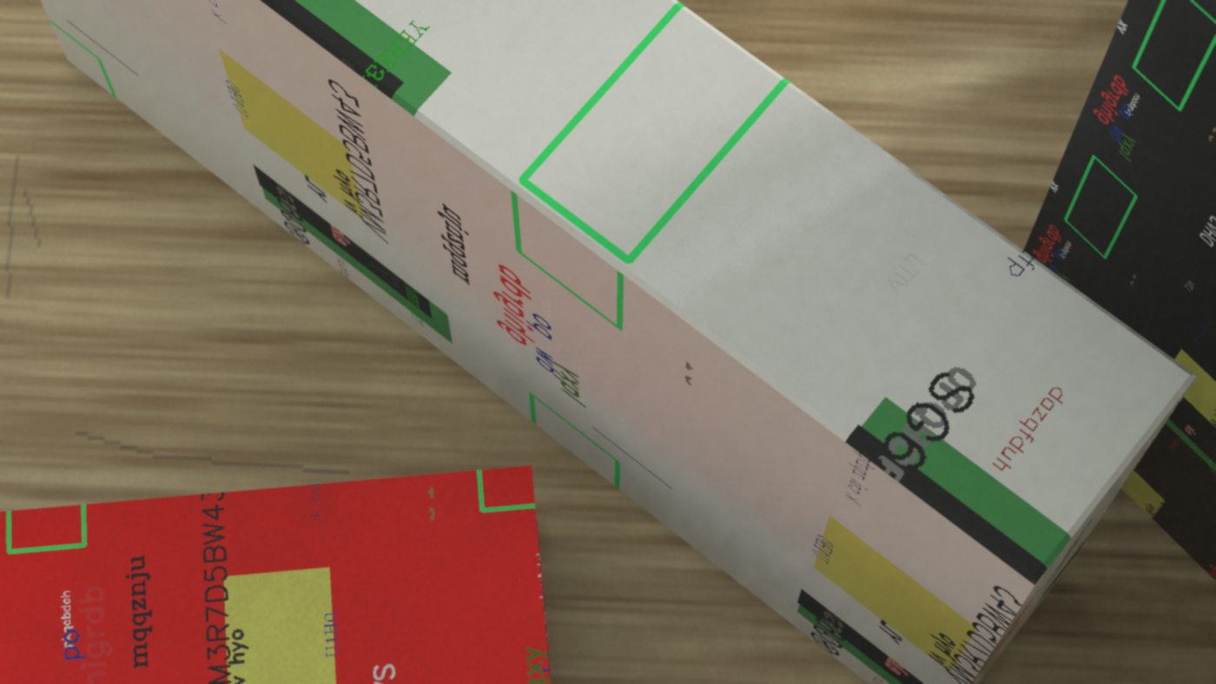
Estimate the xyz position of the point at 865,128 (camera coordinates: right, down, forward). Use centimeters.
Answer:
(4.5, -3.8, 44.5)

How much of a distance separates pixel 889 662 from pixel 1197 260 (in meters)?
0.09

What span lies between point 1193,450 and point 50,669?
0.18m

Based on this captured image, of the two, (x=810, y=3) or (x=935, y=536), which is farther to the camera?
(x=810, y=3)

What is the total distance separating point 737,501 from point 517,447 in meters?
0.06

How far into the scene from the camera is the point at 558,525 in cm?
42.0

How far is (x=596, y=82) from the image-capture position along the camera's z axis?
1.105 feet

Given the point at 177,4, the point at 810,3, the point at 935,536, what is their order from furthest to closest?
the point at 810,3 → the point at 177,4 → the point at 935,536

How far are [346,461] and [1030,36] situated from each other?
0.14 metres

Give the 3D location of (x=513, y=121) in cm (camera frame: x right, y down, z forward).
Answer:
(-1.3, -2.9, 33.5)

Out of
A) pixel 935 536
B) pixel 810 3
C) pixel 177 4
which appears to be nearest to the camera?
pixel 935 536

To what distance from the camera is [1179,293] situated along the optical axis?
13.91 inches

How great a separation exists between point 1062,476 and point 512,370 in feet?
0.38

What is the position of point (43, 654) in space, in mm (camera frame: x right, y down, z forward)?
(-85, 47, 380)

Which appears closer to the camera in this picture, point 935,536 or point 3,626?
point 935,536

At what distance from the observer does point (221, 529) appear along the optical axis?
38.7cm

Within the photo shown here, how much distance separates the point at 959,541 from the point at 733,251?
0.05m

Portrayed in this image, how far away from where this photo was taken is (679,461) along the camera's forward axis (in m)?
0.38

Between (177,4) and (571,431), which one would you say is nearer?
(177,4)

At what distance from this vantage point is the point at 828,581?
378mm

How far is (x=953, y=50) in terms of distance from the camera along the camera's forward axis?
1.476ft

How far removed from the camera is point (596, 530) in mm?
420

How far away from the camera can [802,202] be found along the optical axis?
1.086 ft
